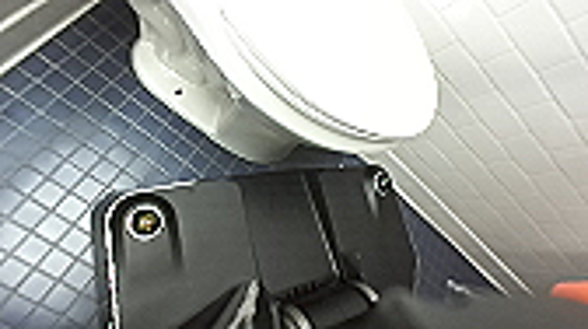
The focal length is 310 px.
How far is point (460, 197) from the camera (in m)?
1.118
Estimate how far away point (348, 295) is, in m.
0.551
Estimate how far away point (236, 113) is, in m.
0.769
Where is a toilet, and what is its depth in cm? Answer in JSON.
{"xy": [285, 75], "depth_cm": 46.3}
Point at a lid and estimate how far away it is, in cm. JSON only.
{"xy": [337, 50], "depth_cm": 54.1}
